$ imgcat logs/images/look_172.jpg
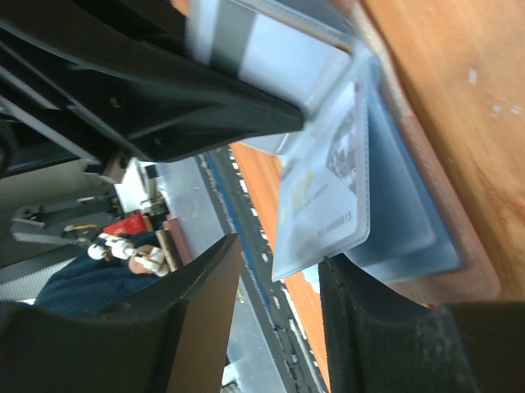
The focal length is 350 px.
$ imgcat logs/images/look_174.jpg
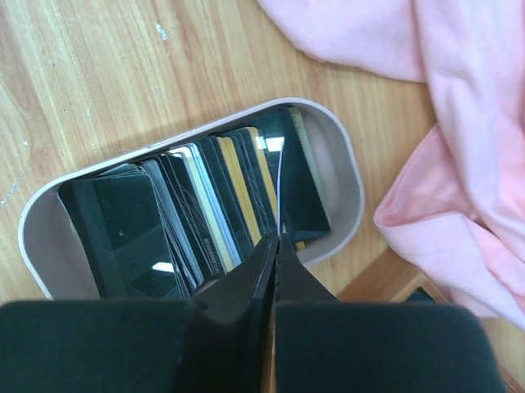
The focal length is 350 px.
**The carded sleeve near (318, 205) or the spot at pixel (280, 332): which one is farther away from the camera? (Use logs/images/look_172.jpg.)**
The spot at pixel (280, 332)

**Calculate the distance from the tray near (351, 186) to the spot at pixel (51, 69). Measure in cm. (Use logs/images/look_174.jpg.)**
19.4 centimeters

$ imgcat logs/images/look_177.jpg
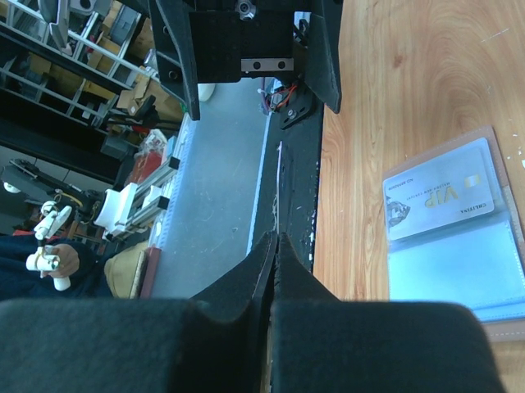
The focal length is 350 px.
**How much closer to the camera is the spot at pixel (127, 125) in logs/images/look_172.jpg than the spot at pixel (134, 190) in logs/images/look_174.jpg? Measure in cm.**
3.9 centimeters

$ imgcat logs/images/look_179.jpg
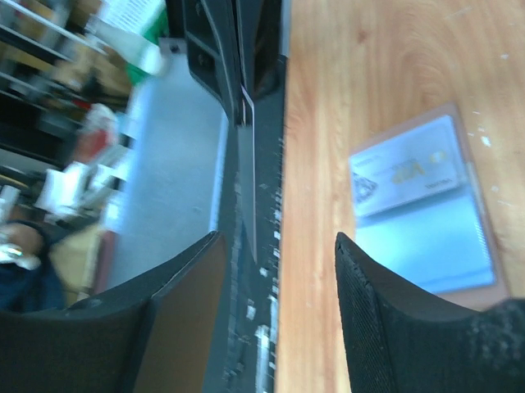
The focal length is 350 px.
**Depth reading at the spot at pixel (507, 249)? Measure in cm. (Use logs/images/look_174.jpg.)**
24.8 centimeters

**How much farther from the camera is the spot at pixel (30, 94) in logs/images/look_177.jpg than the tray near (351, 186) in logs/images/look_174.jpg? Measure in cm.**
419.8 centimeters

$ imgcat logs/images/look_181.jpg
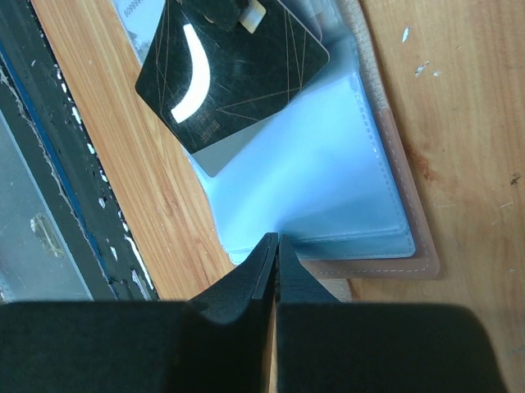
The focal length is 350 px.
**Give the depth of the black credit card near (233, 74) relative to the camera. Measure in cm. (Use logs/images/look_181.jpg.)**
12.2 centimeters

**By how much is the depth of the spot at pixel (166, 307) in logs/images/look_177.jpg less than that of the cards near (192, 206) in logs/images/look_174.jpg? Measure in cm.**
18.0 centimeters

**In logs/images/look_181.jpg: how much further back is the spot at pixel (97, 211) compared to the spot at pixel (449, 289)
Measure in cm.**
16.0 centimeters

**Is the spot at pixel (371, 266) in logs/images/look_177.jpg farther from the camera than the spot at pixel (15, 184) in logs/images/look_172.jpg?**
No

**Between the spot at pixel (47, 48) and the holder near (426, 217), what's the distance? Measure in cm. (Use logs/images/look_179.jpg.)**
464.8 centimeters

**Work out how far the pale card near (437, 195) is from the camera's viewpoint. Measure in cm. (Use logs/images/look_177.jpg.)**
26.9 centimeters

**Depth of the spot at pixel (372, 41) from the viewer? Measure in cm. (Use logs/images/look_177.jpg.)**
43.1 centimeters

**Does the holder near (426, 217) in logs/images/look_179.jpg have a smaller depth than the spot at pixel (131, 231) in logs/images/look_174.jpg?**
No

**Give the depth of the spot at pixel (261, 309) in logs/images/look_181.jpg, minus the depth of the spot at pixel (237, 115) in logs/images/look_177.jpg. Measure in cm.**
-63.8 centimeters

